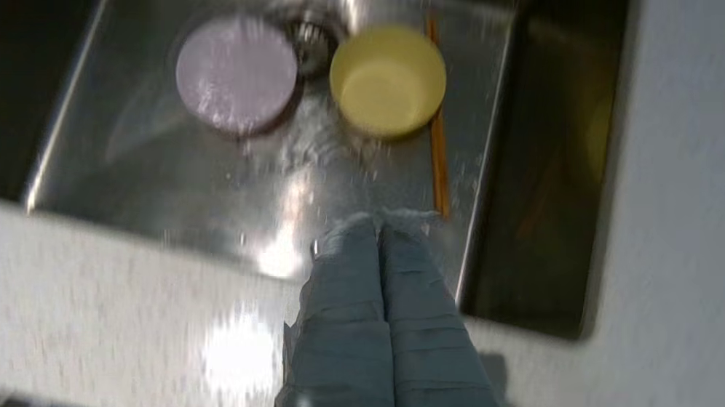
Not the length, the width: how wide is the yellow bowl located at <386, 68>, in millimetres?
119 mm

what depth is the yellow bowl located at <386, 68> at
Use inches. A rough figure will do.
20 in

